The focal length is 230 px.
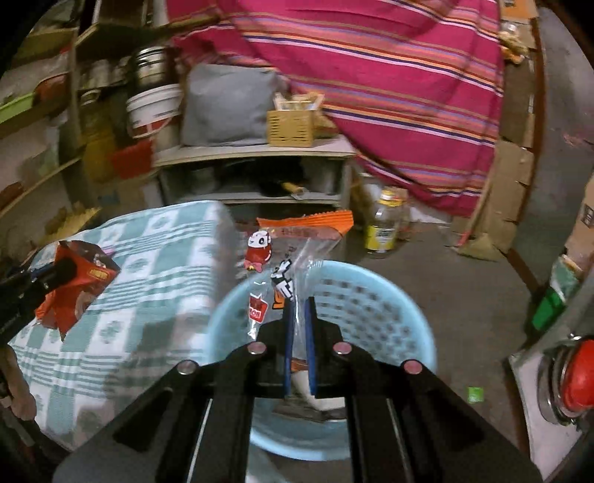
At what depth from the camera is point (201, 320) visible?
0.262m

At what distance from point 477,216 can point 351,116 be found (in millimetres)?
982

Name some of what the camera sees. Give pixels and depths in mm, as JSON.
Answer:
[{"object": "jar", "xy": [384, 227], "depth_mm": 1033}, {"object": "basket", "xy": [390, 290], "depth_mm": 280}]

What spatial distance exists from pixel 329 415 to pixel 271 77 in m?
0.962

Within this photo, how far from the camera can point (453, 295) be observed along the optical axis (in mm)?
888

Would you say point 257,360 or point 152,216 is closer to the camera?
point 257,360

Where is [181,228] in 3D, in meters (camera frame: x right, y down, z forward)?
(-0.251, -0.033, 0.448)

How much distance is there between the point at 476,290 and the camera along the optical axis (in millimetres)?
885

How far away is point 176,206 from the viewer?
52.6 centimetres

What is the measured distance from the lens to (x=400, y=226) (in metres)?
1.103

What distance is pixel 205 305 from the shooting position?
0.282 m

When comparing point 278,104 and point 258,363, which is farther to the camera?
point 278,104

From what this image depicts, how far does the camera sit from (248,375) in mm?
64

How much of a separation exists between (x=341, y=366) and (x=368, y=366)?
0.034 feet

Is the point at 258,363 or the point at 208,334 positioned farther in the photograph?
the point at 208,334

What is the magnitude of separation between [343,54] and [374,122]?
0.368m

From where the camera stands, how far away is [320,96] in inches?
32.31

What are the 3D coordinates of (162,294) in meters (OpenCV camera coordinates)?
(-0.207, 0.077, 0.299)
